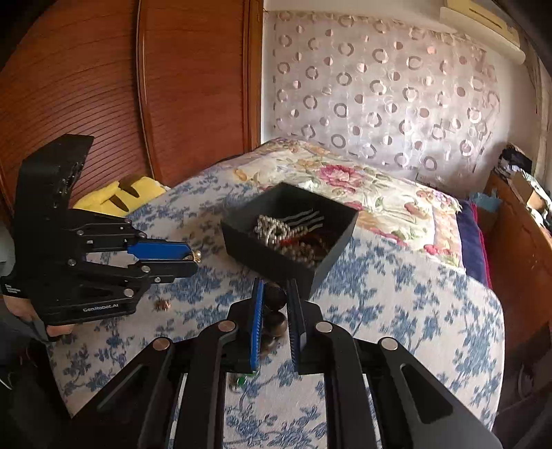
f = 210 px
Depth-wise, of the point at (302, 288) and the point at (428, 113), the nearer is the point at (302, 288).
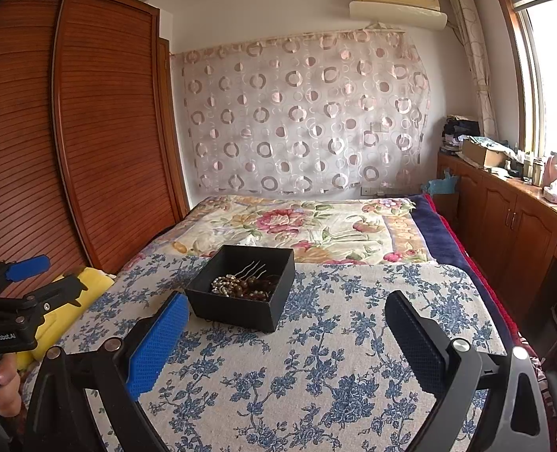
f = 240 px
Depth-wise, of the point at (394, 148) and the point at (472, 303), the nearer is the point at (472, 303).
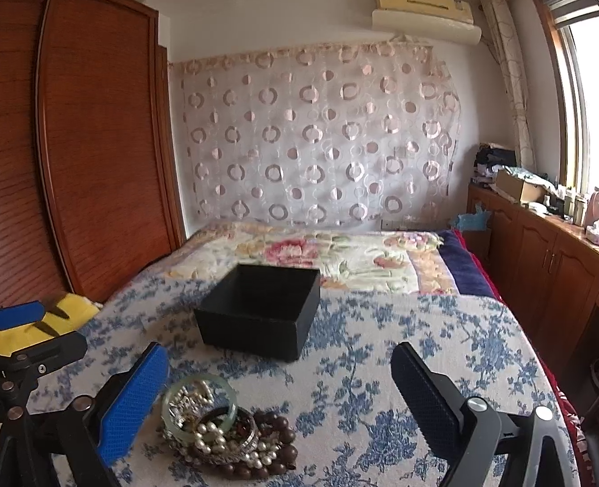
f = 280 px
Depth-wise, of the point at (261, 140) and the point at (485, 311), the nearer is the point at (485, 311).
